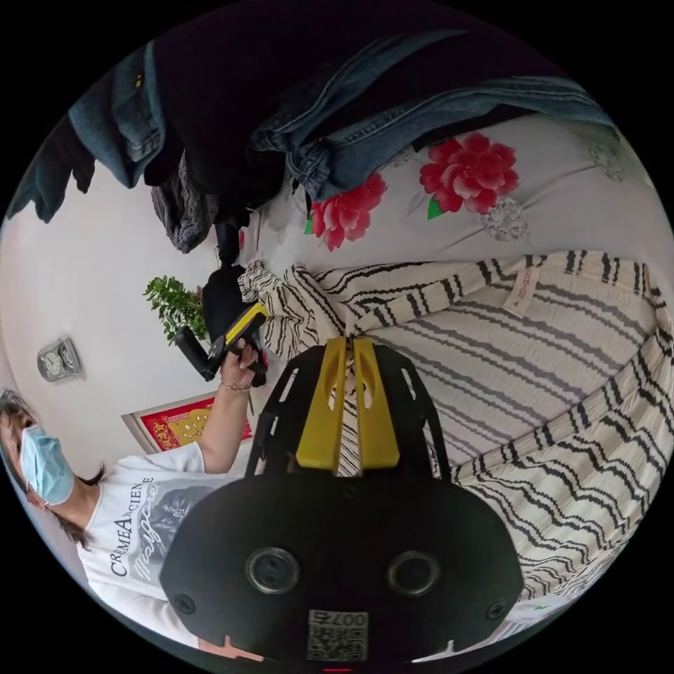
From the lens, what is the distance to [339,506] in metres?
0.040

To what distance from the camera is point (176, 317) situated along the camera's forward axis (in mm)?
700

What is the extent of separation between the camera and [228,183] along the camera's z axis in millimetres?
264

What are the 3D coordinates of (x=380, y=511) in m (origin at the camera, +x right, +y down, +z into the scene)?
(0.011, 0.045, 0.038)

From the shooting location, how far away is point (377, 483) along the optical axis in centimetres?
4.6

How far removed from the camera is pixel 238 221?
1.443 feet

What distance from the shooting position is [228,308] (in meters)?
0.538

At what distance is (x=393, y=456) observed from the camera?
5.8 cm

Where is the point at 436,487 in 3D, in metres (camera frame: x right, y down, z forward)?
(0.029, 0.043, 0.042)

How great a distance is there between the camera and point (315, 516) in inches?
1.48

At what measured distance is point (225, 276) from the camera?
527 millimetres
